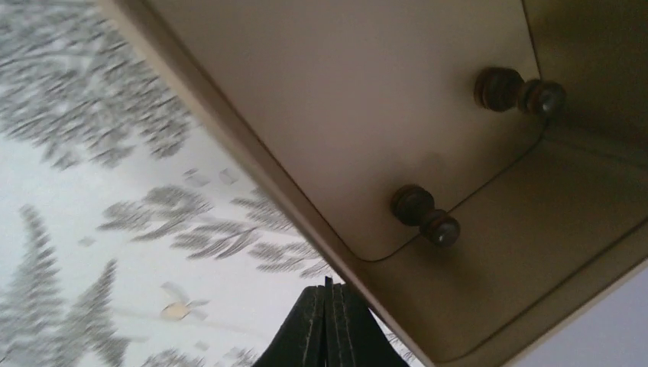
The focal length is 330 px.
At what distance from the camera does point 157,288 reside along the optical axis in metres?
0.117

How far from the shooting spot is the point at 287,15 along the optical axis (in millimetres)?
93

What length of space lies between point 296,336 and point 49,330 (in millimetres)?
103

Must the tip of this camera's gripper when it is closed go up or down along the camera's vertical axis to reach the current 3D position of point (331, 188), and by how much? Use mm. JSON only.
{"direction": "up", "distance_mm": 33}

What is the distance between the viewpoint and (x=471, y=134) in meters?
0.120

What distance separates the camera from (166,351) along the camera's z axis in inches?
5.08

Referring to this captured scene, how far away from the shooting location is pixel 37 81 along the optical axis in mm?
84

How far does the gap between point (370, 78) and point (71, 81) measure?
0.277 ft

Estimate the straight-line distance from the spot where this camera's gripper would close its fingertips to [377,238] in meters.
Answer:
0.036

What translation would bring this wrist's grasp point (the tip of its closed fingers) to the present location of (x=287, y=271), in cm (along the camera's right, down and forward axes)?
(-1.7, 0.0, 3.6)

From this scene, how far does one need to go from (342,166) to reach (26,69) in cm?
9.0

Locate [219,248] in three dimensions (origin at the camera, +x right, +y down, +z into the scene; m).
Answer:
(-0.038, 0.022, 0.118)

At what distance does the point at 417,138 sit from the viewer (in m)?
0.117

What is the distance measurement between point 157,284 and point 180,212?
0.098 feet

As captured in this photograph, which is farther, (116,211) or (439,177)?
(439,177)

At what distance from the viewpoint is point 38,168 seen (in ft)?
0.299

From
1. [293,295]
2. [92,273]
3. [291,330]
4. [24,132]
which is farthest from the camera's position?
[293,295]

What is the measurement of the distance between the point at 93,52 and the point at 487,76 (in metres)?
0.118

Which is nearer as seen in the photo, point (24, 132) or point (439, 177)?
point (24, 132)

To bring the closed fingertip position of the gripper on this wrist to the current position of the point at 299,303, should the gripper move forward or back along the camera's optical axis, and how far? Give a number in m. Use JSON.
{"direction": "back", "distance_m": 0.017}

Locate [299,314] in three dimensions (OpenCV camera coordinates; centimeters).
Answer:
(-0.6, 2.8, 7.2)

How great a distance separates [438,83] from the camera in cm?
11.2

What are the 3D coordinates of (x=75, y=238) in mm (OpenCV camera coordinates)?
(-79, 16, 102)

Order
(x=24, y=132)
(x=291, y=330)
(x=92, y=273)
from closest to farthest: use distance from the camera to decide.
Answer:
(x=291, y=330)
(x=24, y=132)
(x=92, y=273)

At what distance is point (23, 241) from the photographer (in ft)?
0.321

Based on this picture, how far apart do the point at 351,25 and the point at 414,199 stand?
0.061m
